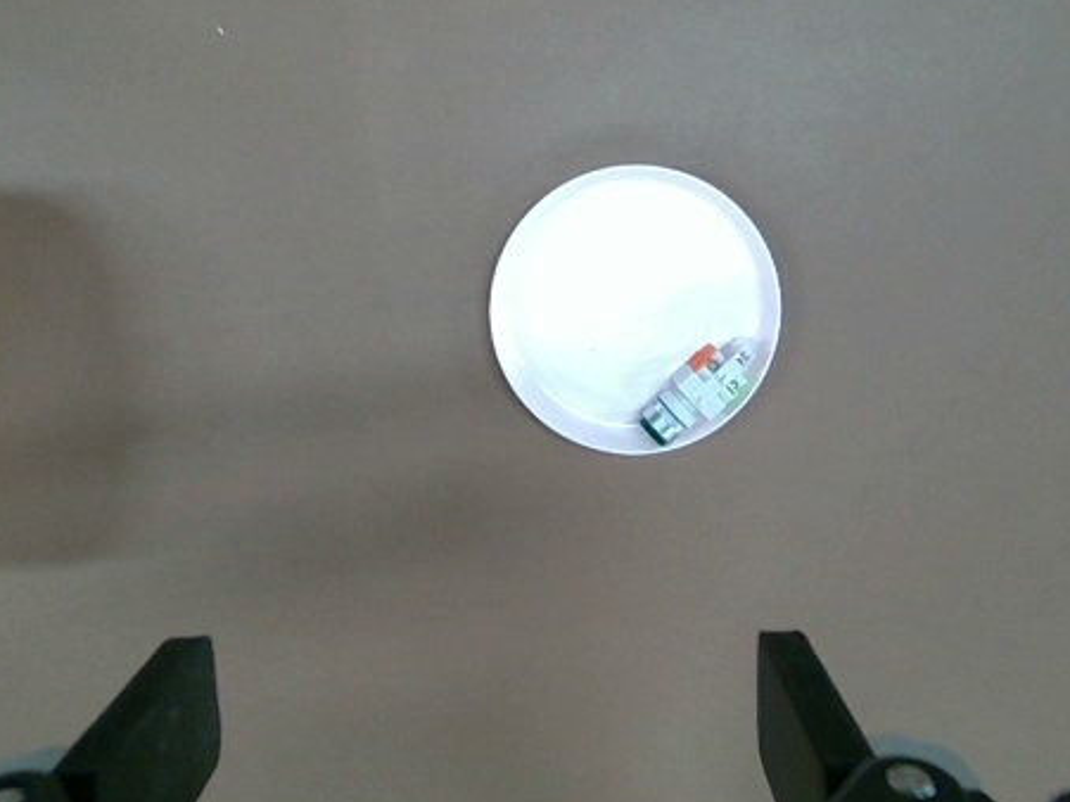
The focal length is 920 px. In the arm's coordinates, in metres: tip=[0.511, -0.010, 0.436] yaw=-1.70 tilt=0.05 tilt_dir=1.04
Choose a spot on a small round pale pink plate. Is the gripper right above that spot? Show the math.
Small round pale pink plate: at (603, 278)
Where the gripper would land: (555, 343)
Error right in the image ≈ 0.031 m
Error up in the image ≈ 0.042 m
Image right, in the arm's axes = (cos(yaw), sin(yaw)) = (cos(-1.70), sin(-1.70)) = (-0.129, -0.992)
Image up, in the arm's axes = (-sin(yaw), cos(yaw)) = (0.992, -0.129)
Move = error right × image right + error up × image up = 0.031 × (-0.129, -0.992) + 0.042 × (0.992, -0.129) = (0.038, -0.036) m
New position = tip + move = (0.511, -0.010) + (0.038, -0.036) = (0.549, -0.046) m
Length of the move = √(0.038² + (-0.036)²) = 0.052 m
Lined up (within 0.02 m)? 0.052 ≥ 0.02, so no
